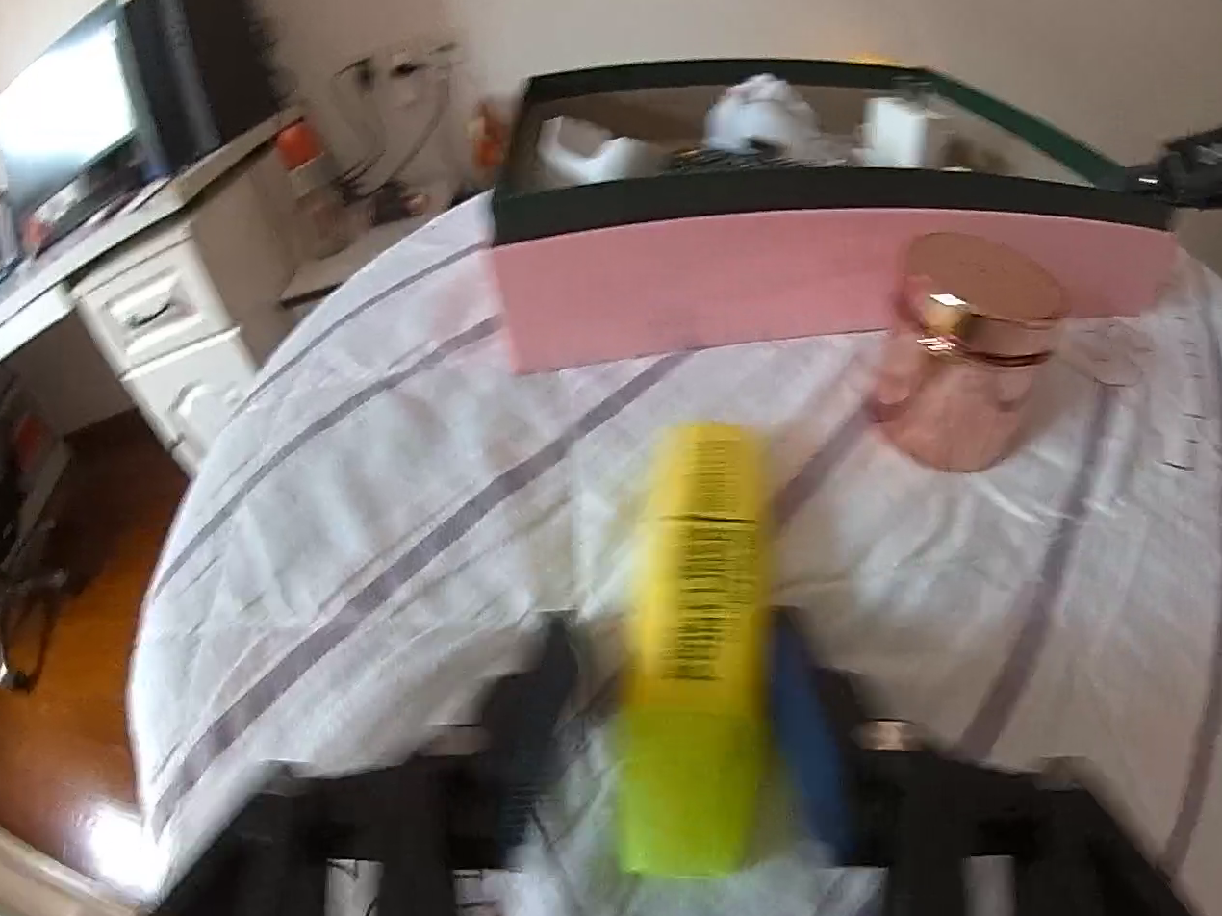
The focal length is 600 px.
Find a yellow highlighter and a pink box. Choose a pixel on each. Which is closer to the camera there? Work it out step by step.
Yellow highlighter: pixel (698, 660), depth ≈ 10.2 cm
Pink box: pixel (775, 285), depth ≈ 17.6 cm
Compare the depths: 10.2 < 17.6
Closer to the camera: yellow highlighter
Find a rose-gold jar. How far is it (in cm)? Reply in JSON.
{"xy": [977, 362], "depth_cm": 12.4}
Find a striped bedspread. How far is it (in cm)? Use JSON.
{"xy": [342, 496], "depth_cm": 14.8}
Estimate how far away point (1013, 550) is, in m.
0.128
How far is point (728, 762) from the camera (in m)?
0.091
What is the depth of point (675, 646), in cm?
10.4
